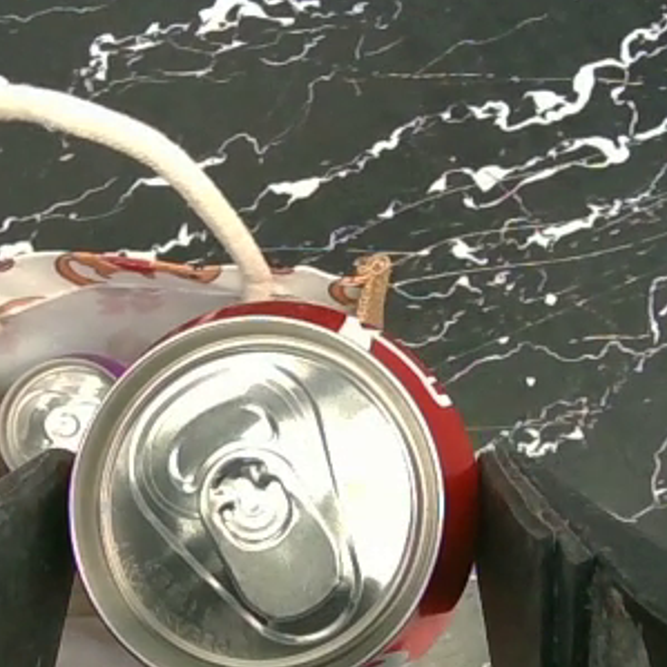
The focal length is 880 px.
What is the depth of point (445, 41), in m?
0.53
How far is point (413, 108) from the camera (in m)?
0.51
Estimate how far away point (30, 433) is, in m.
0.35
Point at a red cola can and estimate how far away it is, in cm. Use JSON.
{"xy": [273, 505], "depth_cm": 12.3}
